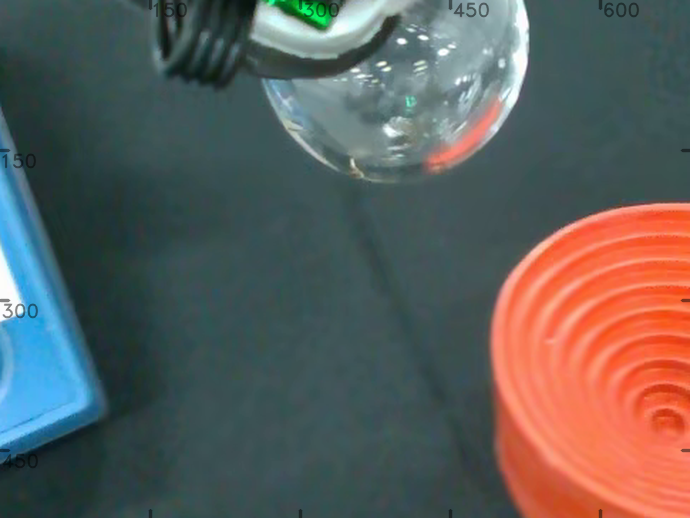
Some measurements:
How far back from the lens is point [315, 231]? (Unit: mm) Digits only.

344

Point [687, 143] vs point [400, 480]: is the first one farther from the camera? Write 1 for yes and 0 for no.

1

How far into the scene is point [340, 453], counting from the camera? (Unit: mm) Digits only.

301

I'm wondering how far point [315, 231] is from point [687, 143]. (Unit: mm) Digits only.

153

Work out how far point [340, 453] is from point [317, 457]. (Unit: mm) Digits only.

8

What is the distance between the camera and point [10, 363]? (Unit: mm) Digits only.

274

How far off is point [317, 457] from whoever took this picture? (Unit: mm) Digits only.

301

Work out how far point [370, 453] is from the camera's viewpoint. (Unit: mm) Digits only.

299

